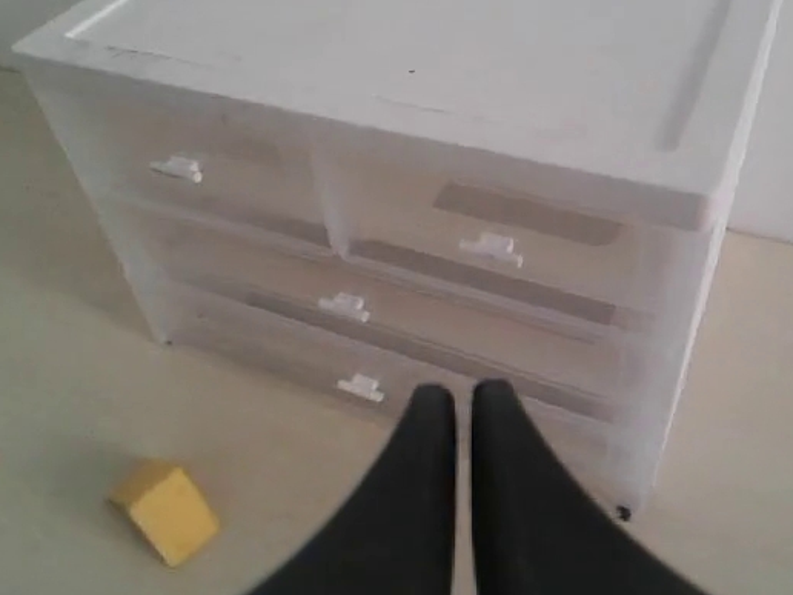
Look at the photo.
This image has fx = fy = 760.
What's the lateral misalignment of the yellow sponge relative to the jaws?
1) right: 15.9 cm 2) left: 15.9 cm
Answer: 2
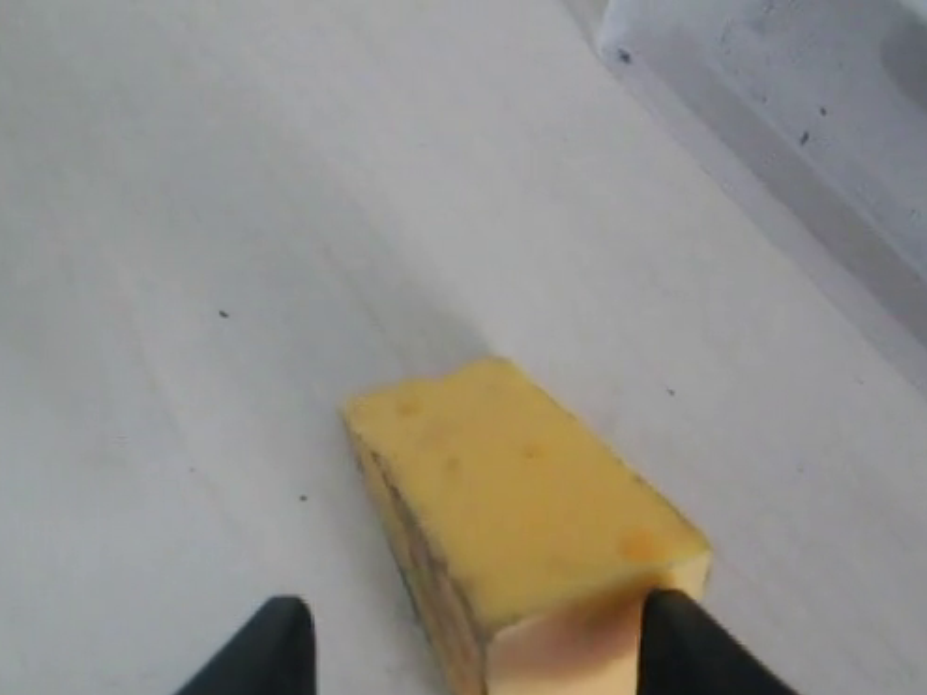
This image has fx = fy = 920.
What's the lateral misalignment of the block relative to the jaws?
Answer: right: 0.7 cm
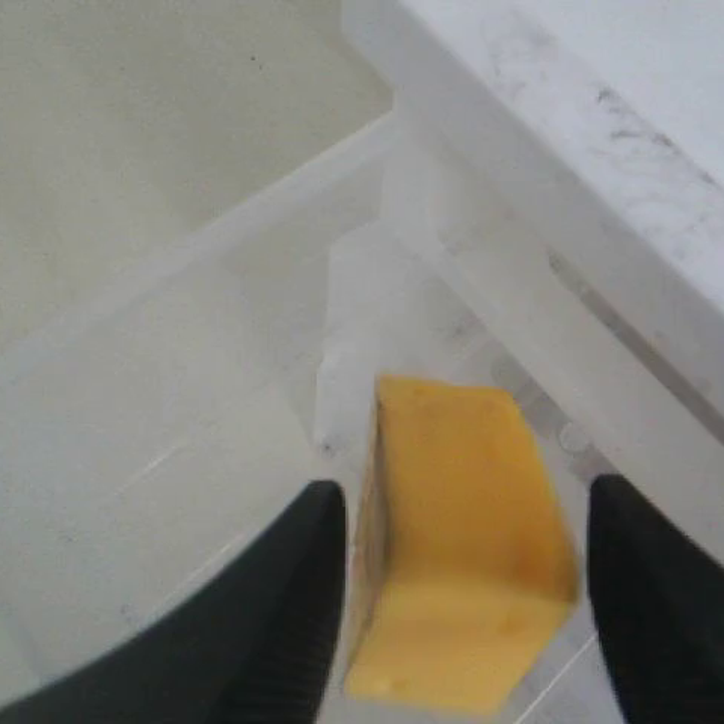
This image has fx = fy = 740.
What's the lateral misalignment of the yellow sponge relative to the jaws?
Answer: left: 0.3 cm
